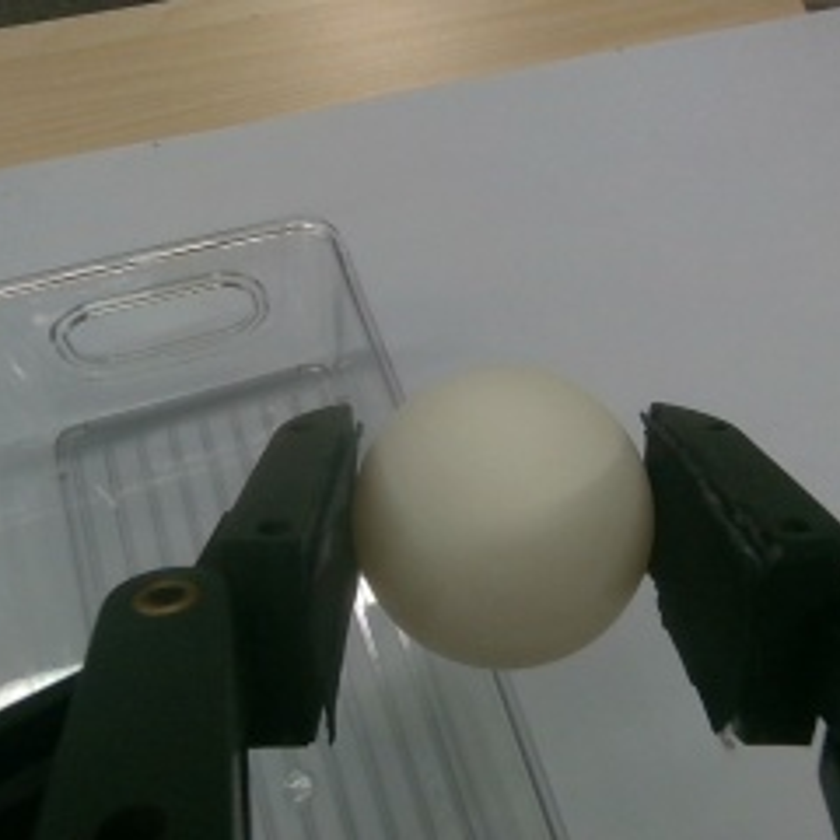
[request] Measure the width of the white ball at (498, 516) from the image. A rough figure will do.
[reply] 36mm
